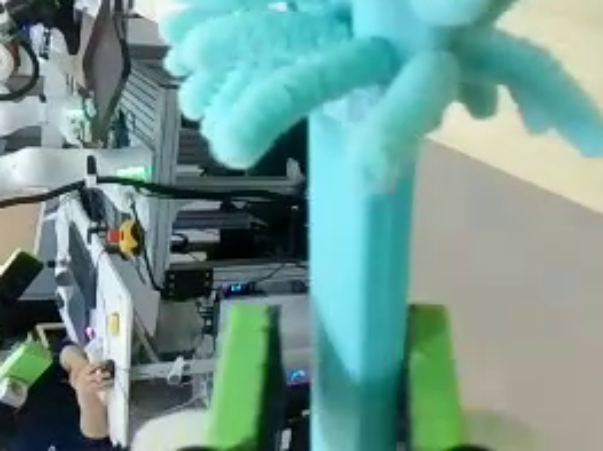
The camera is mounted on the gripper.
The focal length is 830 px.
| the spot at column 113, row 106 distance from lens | 231.0 cm |
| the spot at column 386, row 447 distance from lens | 13.3 cm |
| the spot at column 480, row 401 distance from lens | 82.9 cm |
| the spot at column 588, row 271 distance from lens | 68.7 cm |
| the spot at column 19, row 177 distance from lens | 224.6 cm |
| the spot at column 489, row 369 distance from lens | 81.6 cm |
